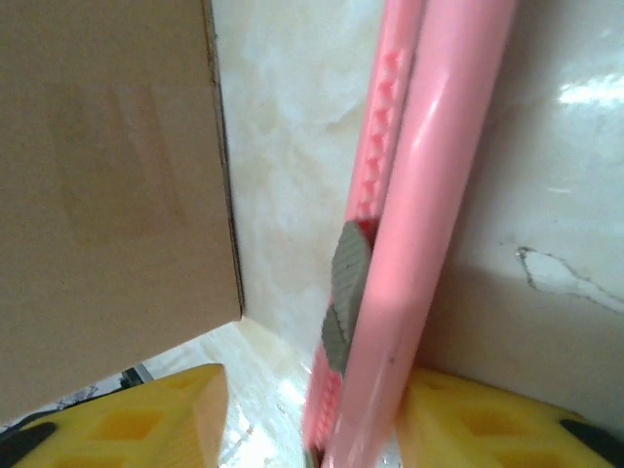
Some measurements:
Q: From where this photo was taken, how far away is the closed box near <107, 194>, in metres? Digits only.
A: 0.107
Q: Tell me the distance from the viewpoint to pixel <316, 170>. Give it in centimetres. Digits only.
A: 9.9
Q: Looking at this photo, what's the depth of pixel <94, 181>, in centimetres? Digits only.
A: 10.3
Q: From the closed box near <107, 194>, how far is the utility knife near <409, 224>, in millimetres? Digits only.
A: 88
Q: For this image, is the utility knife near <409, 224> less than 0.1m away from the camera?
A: Yep.
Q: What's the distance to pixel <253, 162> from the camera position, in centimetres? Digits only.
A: 12.2
